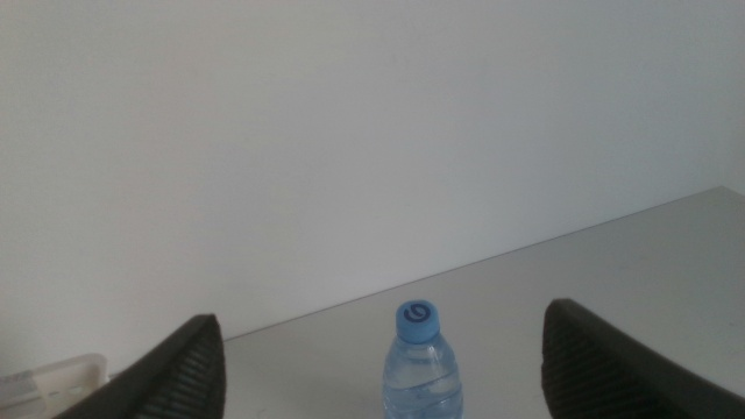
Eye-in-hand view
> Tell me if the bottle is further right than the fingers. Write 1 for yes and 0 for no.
1
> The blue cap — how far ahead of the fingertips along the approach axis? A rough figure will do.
0.23 meters
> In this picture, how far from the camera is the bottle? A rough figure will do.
0.40 meters
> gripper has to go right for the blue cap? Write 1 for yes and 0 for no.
1
